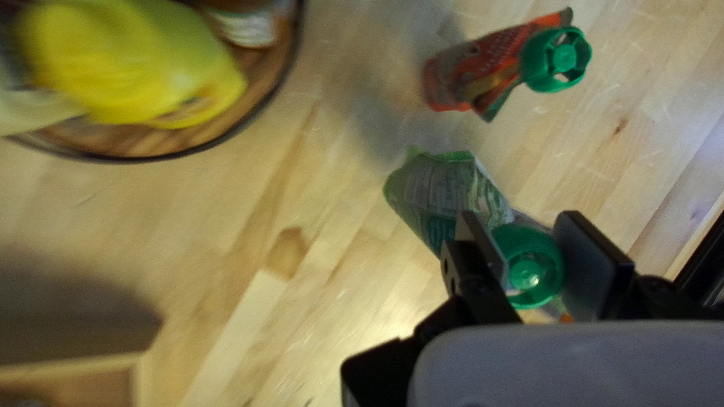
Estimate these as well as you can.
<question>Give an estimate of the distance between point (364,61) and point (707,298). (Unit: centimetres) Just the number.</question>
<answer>42.7</answer>
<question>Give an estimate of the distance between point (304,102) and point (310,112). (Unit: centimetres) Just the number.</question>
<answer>0.9</answer>
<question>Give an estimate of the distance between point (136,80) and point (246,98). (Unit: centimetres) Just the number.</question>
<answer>14.6</answer>
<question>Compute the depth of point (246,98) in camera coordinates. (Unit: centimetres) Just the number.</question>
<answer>28.1</answer>
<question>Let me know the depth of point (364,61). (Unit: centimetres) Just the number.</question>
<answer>31.2</answer>
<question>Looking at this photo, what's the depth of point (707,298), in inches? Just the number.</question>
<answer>16.2</answer>
